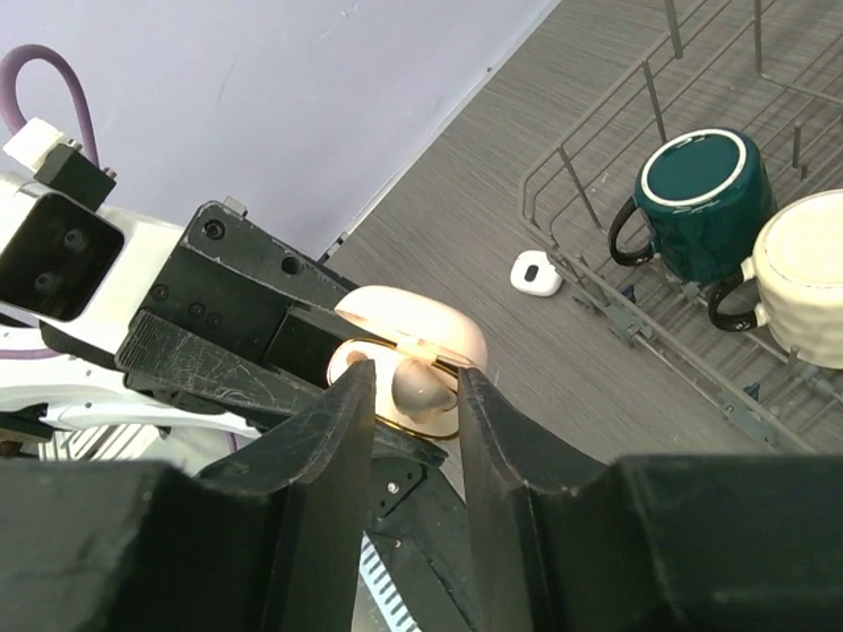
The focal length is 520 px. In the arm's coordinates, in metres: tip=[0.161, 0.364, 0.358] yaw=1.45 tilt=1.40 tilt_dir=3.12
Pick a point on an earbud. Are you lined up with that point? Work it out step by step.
Earbud: at (419, 395)
Spot straight below the gripper: (421, 382)
Error right in the image ~ -0.001 m
Error up in the image ~ -0.003 m
Image right, in the arm's axes = (cos(yaw), sin(yaw)) = (cos(1.45), sin(1.45)) = (0.121, 0.993)
Image up, in the arm's axes = (-sin(yaw), cos(yaw)) = (-0.993, 0.121)
Move = error right * image right + error up * image up = -0.001 * (0.121, 0.993) + (-0.003) * (-0.993, 0.121) = (0.003, -0.001) m
Target = tip + move = (0.161, 0.364) + (0.003, -0.001) = (0.164, 0.363) m
Length of the move = sqrt(0.003**2 + (-0.001)**2) = 0.003 m
Lined up (within 0.02 m)? 0.003 < 0.02, so yes
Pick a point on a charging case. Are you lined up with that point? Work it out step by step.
Charging case: at (423, 329)
Spot straight below the gripper: (421, 382)
Error right in the image ~ 0.007 m
Error up in the image ~ 0.012 m
Image right, in the arm's axes = (cos(yaw), sin(yaw)) = (cos(1.45), sin(1.45)) = (0.121, 0.993)
Image up, in the arm's axes = (-sin(yaw), cos(yaw)) = (-0.993, 0.121)
Move = error right * image right + error up * image up = 0.007 * (0.121, 0.993) + 0.012 * (-0.993, 0.121) = (-0.011, 0.008) m
Target = tip + move = (0.161, 0.364) + (-0.011, 0.008) = (0.150, 0.372) m
Length of the move = sqrt((-0.011)**2 + 0.008**2) = 0.014 m
Lined up (within 0.02 m)? 0.014 < 0.02, so yes
